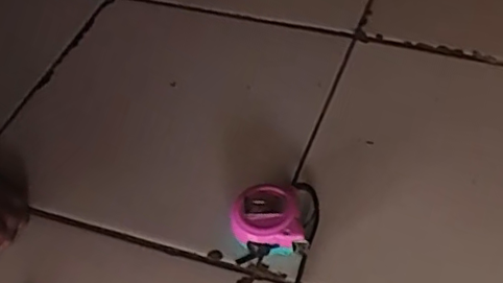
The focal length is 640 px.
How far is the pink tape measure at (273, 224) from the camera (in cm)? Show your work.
Endpoints: (259, 184), (272, 255)
Real size ≈ 6.0 cm
Size in the image = sqrt((272 - 259)^2 + (255 - 184)^2) = 72 px
Depth = focal length * real size / size in the image = 640 * 6.0 / 72 = 53.3 cm
